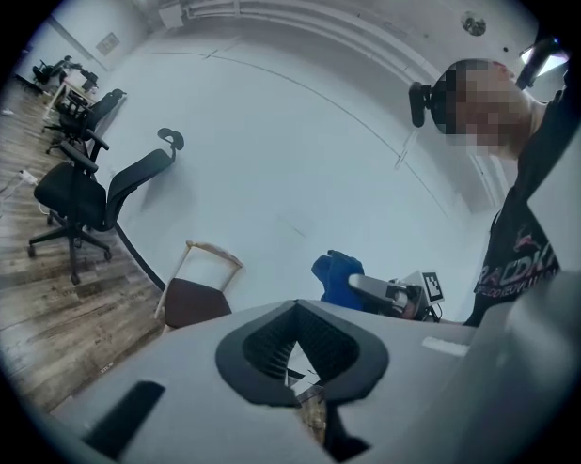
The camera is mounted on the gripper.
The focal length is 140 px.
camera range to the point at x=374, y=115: 102 cm
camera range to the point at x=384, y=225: 101 cm
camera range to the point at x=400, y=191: 102 cm
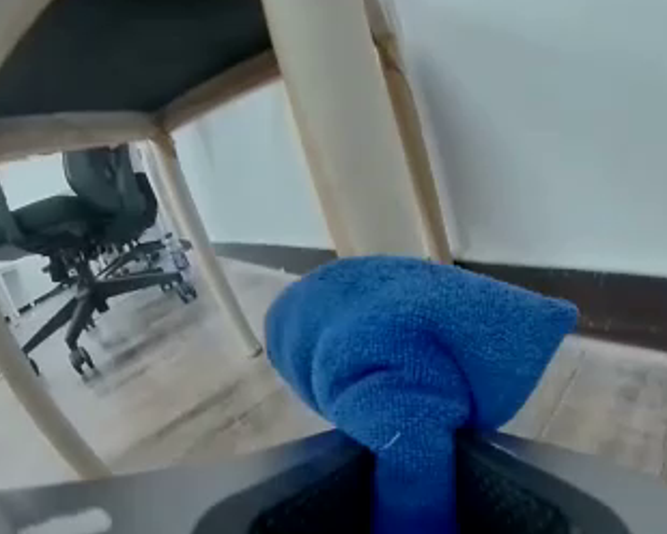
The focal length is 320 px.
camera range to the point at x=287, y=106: 61 cm
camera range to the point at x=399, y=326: 9 cm
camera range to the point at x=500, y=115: 28 cm
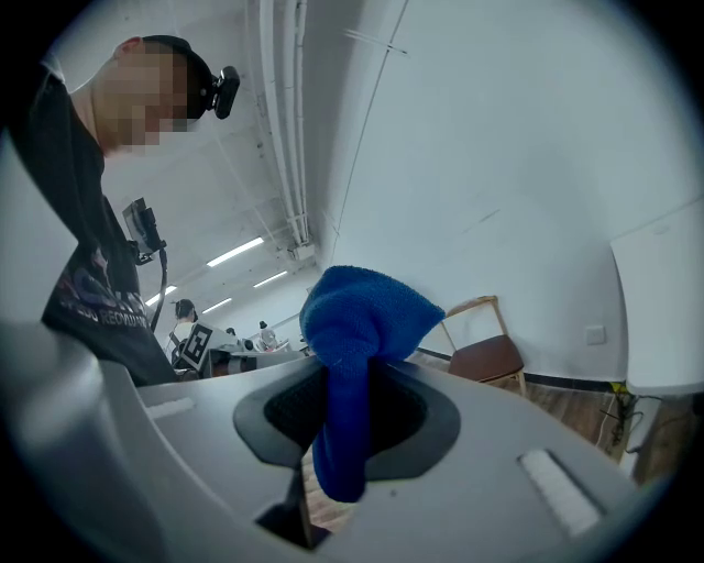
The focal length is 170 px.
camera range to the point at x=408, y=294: 10 cm
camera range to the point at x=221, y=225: 308 cm
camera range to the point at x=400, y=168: 102 cm
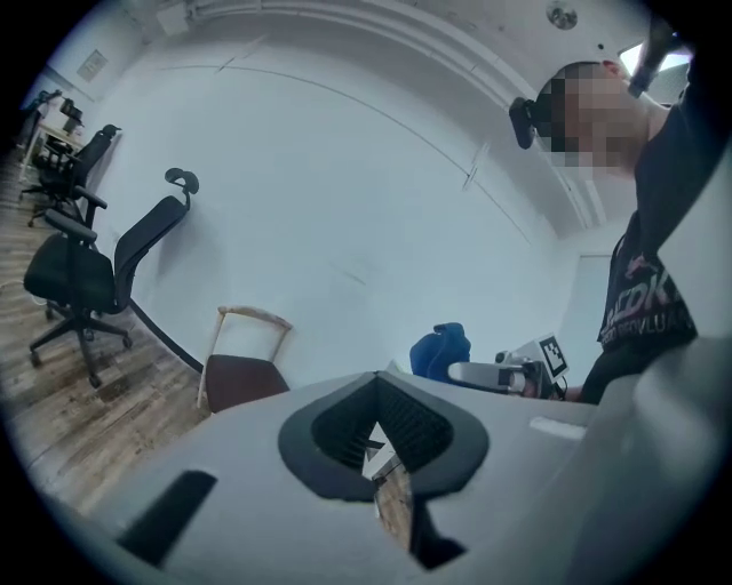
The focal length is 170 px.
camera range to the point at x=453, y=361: 19 cm
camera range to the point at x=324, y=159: 90 cm
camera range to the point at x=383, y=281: 100 cm
